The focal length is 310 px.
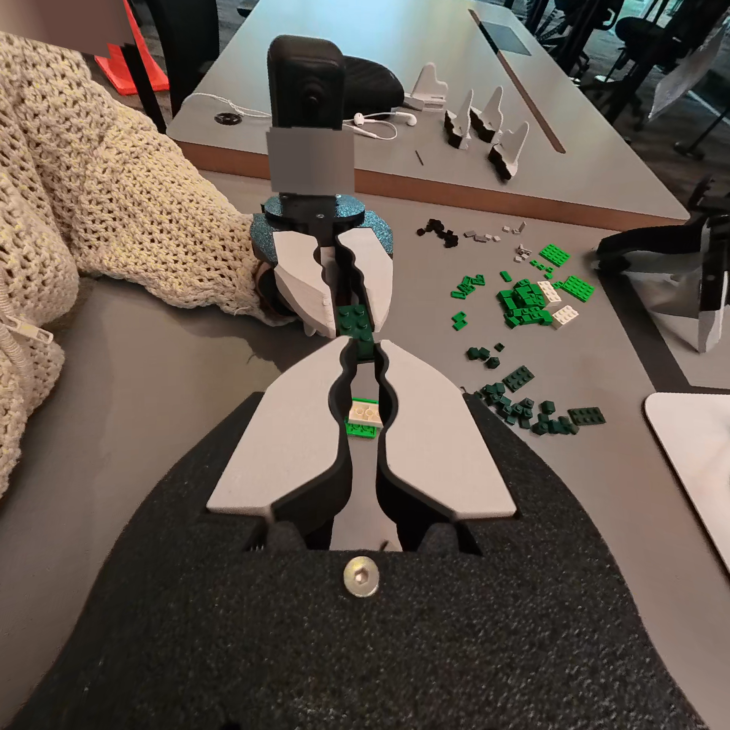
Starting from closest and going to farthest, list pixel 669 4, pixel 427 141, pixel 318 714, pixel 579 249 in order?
pixel 318 714
pixel 579 249
pixel 427 141
pixel 669 4

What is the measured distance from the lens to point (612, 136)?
0.594 metres

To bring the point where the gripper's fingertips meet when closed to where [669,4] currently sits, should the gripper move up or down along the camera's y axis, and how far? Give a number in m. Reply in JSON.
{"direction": "up", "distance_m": 2.757}

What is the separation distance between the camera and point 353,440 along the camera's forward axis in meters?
0.250

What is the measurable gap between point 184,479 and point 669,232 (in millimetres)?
508

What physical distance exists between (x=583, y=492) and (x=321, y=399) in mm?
272

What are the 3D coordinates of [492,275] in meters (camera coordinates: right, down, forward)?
(0.158, -0.111, 0.378)

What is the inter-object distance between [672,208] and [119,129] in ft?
2.376

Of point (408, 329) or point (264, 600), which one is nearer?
point (264, 600)

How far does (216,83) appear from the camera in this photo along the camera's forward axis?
46.7 cm

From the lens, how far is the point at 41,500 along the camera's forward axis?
0.200 meters

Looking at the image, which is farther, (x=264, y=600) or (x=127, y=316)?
(x=127, y=316)

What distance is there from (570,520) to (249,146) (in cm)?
49.0

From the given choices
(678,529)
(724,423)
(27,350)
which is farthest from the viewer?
(724,423)

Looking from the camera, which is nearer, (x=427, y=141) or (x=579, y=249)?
(x=579, y=249)

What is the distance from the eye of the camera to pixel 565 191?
1.486 ft

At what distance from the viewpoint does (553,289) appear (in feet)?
1.198

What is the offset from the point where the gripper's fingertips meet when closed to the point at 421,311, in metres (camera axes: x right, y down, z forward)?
(0.061, -0.048, 0.188)

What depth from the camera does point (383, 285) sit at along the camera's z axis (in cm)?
17.0

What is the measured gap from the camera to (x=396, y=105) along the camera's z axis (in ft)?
1.582

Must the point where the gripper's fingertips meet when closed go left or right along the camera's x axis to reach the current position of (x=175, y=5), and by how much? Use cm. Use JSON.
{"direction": "left", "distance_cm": 43.0}

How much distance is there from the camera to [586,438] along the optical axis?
0.924 feet

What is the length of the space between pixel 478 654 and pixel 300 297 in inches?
5.81

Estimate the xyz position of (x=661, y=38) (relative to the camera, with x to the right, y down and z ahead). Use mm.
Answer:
(1987, -2183, 2051)

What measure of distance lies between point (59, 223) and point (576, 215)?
0.624m

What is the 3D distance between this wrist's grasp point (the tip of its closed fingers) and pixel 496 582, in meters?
0.106

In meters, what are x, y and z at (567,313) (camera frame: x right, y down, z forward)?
(0.230, -0.059, 0.348)
